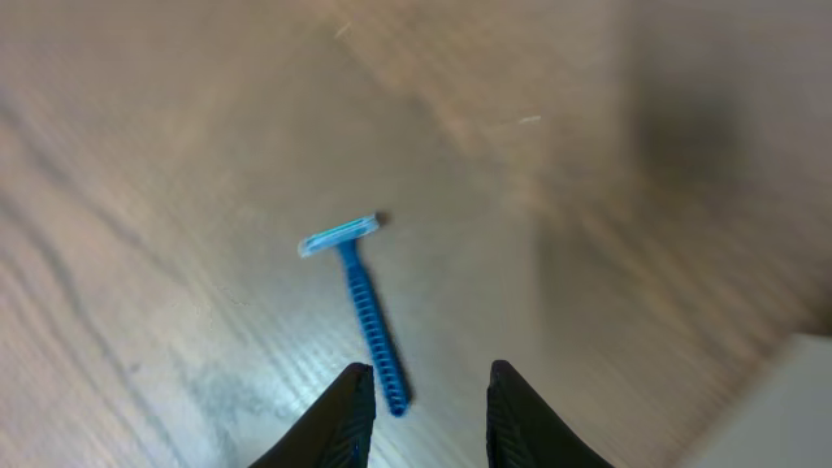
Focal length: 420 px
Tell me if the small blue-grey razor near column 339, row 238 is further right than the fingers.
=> no
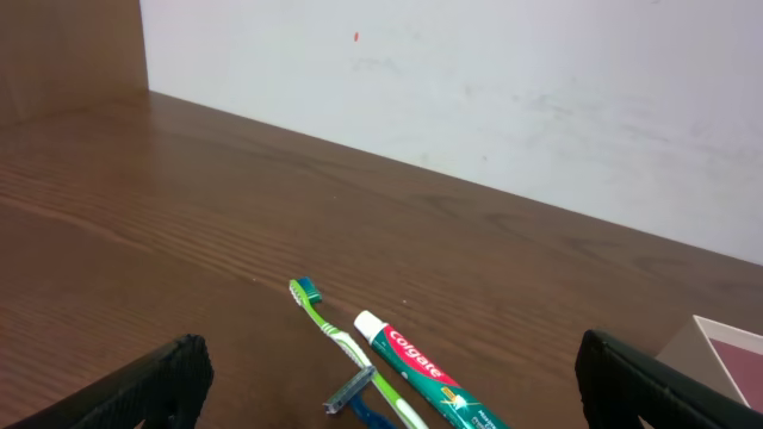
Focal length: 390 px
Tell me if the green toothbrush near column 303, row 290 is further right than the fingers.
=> no
